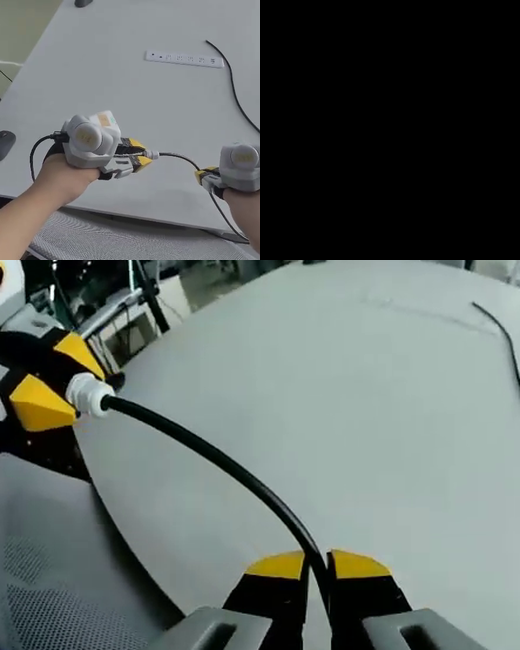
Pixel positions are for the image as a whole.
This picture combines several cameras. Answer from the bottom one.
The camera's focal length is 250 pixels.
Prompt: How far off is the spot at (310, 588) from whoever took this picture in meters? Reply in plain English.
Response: About 0.166 m.

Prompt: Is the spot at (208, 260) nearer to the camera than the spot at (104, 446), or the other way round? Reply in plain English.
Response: Should be the spot at (104, 446).

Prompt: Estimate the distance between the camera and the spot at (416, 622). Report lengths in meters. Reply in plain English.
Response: It's roughly 0.045 m from the lens.

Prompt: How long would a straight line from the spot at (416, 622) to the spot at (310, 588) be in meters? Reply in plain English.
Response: Best guess: 0.133 m.

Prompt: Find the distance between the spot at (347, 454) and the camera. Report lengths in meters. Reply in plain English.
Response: Close to 0.224 m.

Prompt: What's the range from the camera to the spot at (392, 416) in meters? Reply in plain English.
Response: Looks like 0.231 m.

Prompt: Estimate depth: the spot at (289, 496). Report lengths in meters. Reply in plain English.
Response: It's roughly 0.218 m from the lens.

